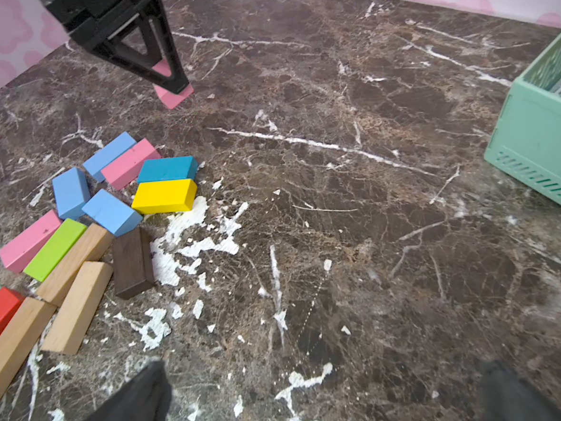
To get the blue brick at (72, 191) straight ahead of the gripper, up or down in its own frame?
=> In the gripper's frame, the vertical direction toward the blue brick at (72, 191) is down.
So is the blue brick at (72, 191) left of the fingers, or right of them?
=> Left, I think.
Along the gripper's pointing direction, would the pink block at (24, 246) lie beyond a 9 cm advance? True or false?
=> true
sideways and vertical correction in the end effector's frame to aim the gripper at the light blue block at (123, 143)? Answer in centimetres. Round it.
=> It's 25 cm to the left and 3 cm down in the gripper's frame.
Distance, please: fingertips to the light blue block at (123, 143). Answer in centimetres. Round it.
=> Estimated at 40 cm.
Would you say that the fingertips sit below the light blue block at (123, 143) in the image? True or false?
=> True.
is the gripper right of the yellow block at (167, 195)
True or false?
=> true
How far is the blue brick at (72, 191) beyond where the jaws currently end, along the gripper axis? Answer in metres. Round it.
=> It's 0.26 m.
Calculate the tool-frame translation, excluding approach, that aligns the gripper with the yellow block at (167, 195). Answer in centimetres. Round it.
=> Aligning the claw with the yellow block at (167, 195) in the gripper's own frame takes 17 cm to the left and 6 cm down.
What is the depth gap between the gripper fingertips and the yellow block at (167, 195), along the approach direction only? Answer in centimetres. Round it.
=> About 24 cm.
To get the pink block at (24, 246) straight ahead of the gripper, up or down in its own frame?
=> In the tool frame, the vertical direction toward the pink block at (24, 246) is down.
